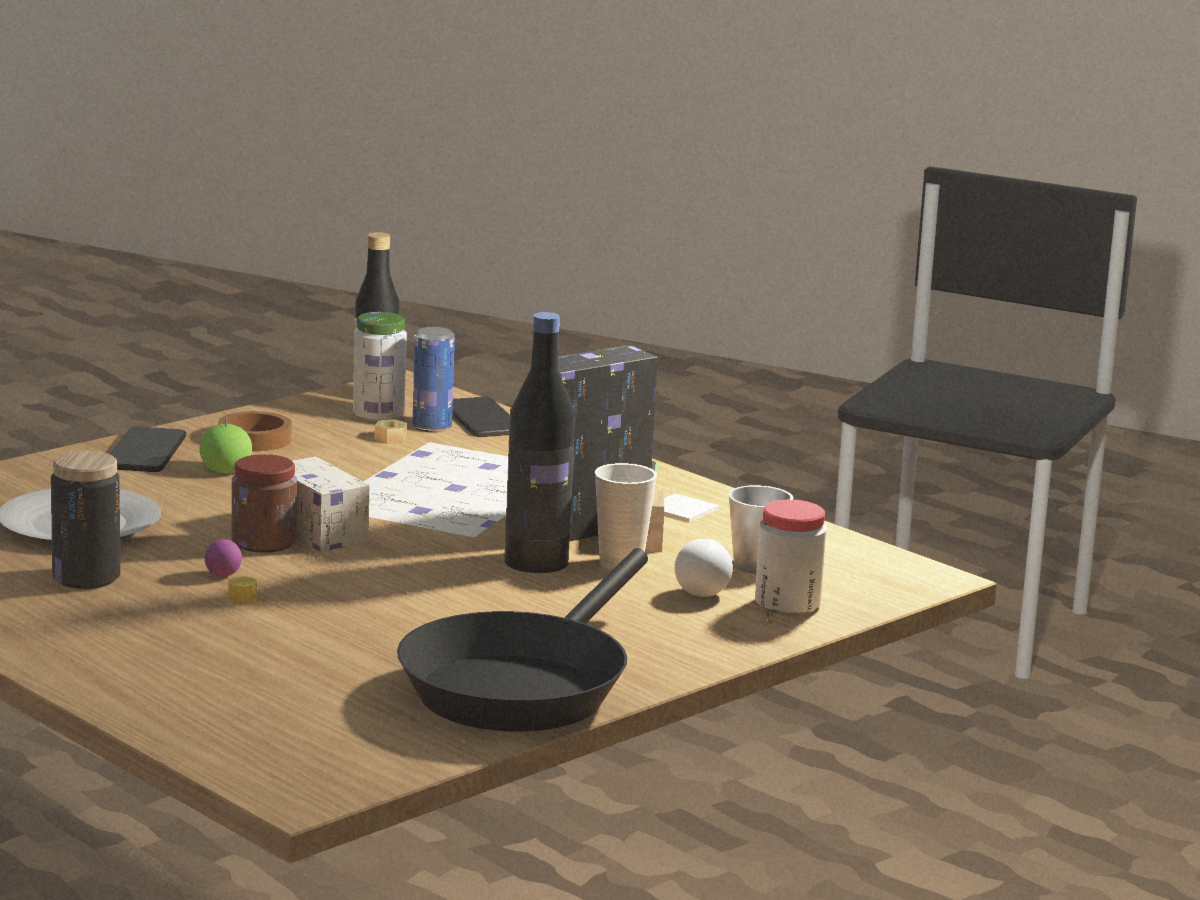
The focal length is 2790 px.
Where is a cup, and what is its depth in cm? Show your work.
Position in the image: (623, 510)
Endpoints: (625, 464), (629, 552)
Span in pixels = sqrt((629 - 625)^2 + (552 - 464)^2) = 88 px
Actual span ≈ 10.8 cm
Depth = focal length * actual span / span in pixels = 2790 * 10.8 / 88 = 342.4 cm
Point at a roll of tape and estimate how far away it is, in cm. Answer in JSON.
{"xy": [262, 428], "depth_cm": 370.9}
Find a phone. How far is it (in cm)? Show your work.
Position in the image: (147, 448)
Endpoints: (115, 447), (175, 451)
Span in pixels = sqrt((175 - 115)^2 + (451 - 447)^2) = 60 px
Actual span ≈ 7.8 cm
Depth = focal length * actual span / span in pixels = 2790 * 7.8 / 60 = 362.7 cm
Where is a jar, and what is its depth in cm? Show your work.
Position in the image: (790, 557)
Endpoints: (786, 614), (795, 500)
Span in pixels = sqrt((795 - 786)^2 + (614 - 500)^2) = 114 px
Actual span ≈ 12.9 cm
Depth = focal length * actual span / span in pixels = 2790 * 12.9 / 114 = 315.7 cm
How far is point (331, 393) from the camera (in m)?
3.883
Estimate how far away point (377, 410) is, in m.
3.757
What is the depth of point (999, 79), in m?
6.654
